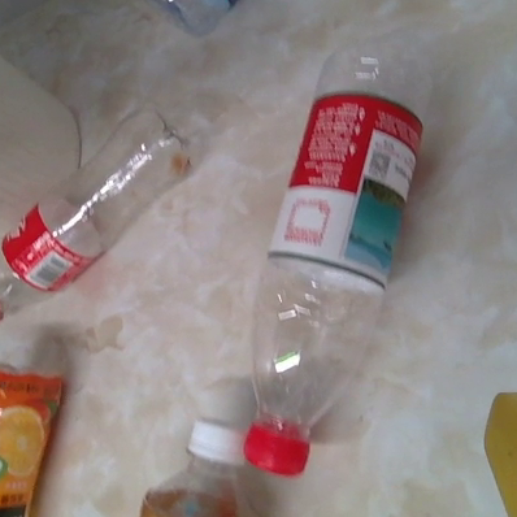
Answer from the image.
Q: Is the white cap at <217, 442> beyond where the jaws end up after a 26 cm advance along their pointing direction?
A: Nope
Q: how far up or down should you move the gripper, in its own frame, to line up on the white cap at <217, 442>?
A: 139 mm down
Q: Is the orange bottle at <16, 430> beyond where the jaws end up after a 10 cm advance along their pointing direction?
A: Yep
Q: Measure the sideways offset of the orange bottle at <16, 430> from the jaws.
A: 148 mm to the left
